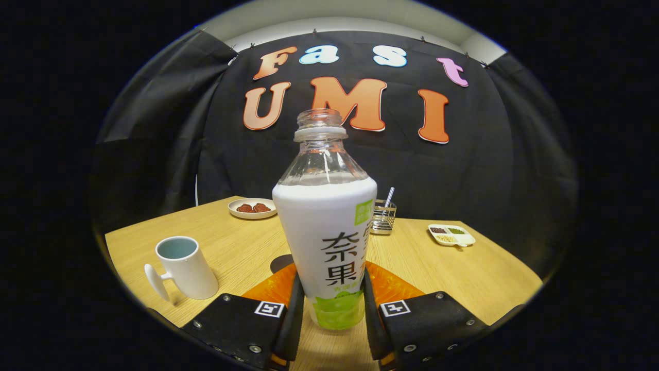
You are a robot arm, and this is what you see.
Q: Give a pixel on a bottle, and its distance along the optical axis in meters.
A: column 325, row 226, 0.07 m
